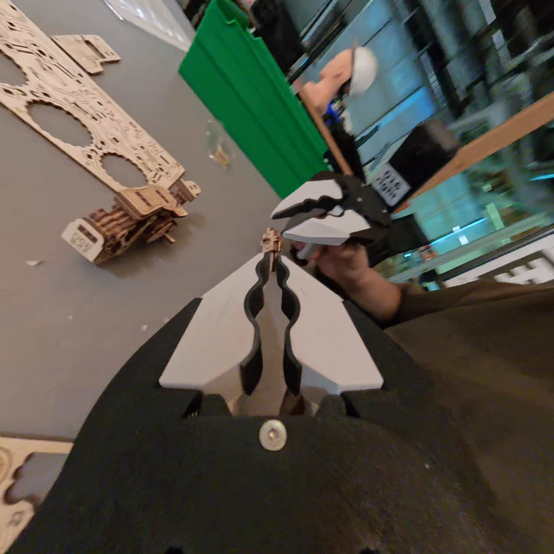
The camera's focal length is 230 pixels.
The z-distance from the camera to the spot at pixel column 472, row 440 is 0.176 m.
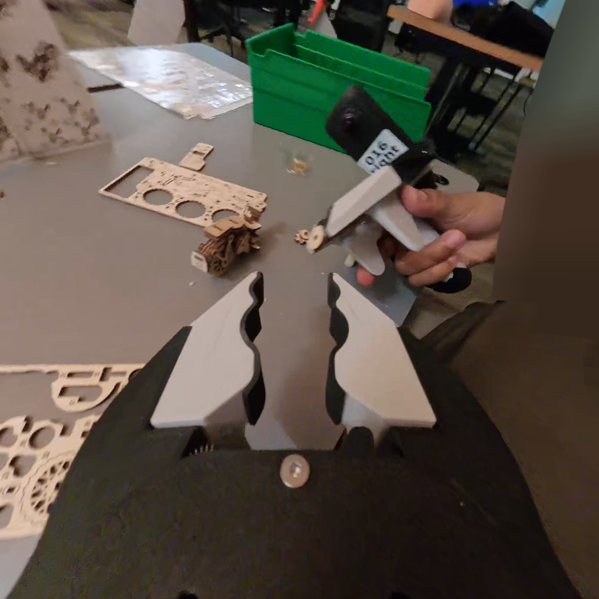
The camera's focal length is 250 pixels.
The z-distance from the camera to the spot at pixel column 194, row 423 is 0.062 m.
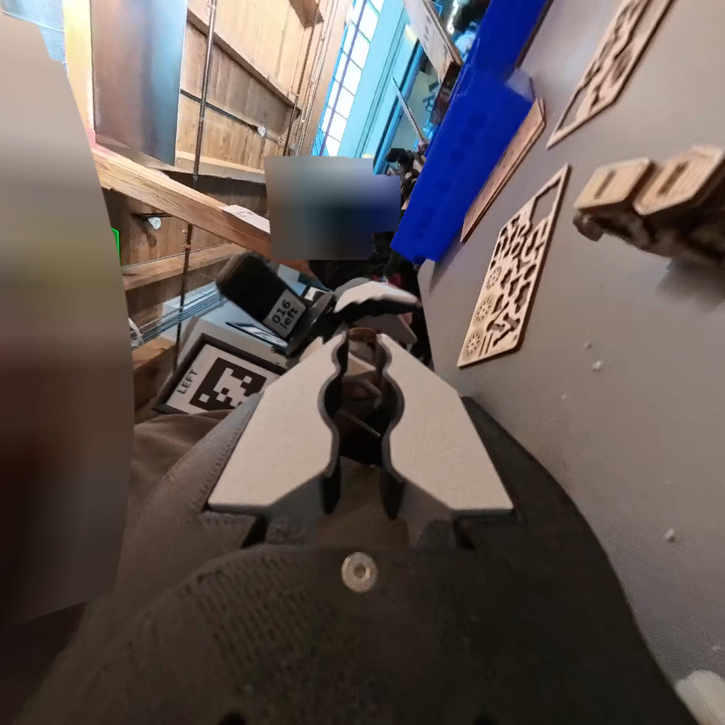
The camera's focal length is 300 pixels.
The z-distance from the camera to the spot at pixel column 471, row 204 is 0.506 m.
